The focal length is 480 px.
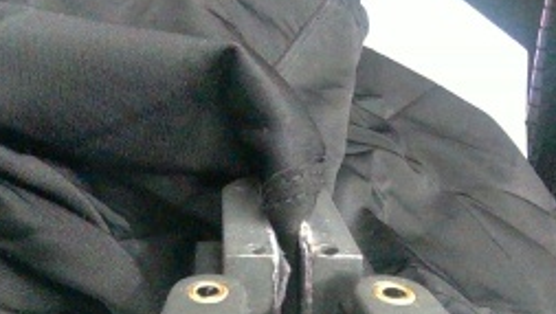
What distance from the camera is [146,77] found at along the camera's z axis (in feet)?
0.304

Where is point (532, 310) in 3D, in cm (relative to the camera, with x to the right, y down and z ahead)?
(9.8, 6.0, 19.1)

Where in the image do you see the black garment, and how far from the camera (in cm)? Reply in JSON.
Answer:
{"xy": [95, 88], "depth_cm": 9.1}

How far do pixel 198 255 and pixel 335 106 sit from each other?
7.9cm

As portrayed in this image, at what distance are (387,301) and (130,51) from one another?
65 millimetres

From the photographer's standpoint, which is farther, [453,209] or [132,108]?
[453,209]

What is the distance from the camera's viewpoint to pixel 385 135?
8.37 inches

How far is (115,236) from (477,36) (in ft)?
1.135

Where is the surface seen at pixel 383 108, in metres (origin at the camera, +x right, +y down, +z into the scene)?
(0.047, -0.022, 0.225)

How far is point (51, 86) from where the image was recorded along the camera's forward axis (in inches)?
3.50

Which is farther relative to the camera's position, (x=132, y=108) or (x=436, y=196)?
(x=436, y=196)

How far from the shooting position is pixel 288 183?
0.092 meters

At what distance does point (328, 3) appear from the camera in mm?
179

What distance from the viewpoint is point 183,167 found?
0.340 ft

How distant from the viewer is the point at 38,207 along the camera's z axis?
85 mm

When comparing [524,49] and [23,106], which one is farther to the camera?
[524,49]

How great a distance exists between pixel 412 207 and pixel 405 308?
0.424 feet

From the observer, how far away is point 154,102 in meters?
0.095
